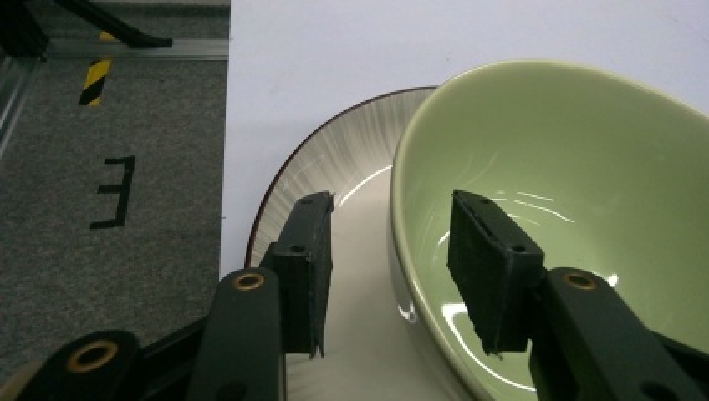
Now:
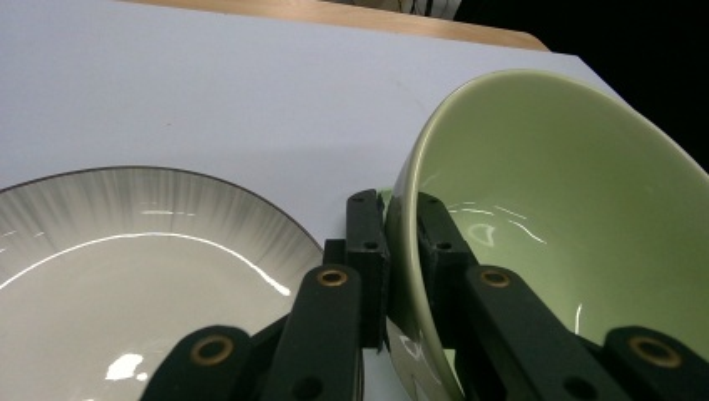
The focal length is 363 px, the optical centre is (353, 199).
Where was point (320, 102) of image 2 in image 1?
[588, 41]
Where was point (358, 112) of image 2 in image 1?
[635, 52]
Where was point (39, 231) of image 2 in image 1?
[382, 145]
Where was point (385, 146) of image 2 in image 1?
[678, 90]
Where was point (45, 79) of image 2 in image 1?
[339, 18]
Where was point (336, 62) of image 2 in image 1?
out of view
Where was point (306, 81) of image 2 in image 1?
[568, 18]
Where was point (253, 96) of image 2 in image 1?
[518, 33]
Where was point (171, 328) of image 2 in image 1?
hidden
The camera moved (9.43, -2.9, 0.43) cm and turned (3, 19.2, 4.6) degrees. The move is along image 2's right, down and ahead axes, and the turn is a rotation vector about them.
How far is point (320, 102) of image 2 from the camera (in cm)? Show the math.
Match in image 1: (588, 41)
Lens distortion: small
Without the rotation = (588, 41) rotated by (-3, -19.2, -4.6) degrees = (429, 71)
Parallax in x = 429 - 320 = 109 px
Pixels from centre = 429 - 353 = 76 px
Depth = (focal length * move right - pixels from centre * move ahead) / parallax = (363 * 9.43 - 76 * 0.43) / 109 = (3423.09 - 32.68) / 109 = 3390.41 / 109 = 31.1 cm
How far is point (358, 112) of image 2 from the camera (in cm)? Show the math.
Match in image 1: (635, 52)
Lens distortion: small
Without the rotation = (635, 52) rotated by (-3, -19.2, -4.6) degrees = (463, 82)
Parallax in x = 463 - 358 = 105 px
Pixels from centre = 463 - 353 = 110 px
Depth = (focal length * move right - pixels from centre * move ahead) / parallax = (363 * 9.43 - 110 * 0.43) / 105 = (3423.09 - 47.3) / 105 = 3375.79 / 105 = 32.2 cm
